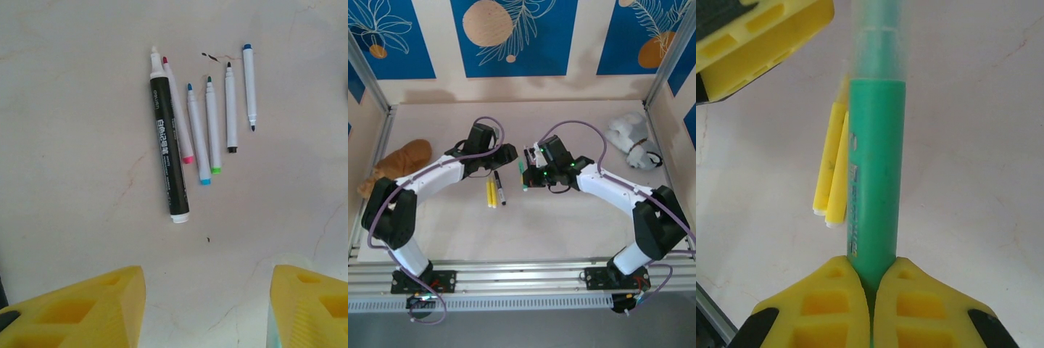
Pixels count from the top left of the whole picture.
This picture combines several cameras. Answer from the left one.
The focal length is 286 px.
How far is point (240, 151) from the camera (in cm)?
28.6
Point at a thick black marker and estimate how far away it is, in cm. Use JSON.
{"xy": [169, 145], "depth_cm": 22.0}
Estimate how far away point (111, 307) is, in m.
0.066
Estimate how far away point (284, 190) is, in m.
0.329
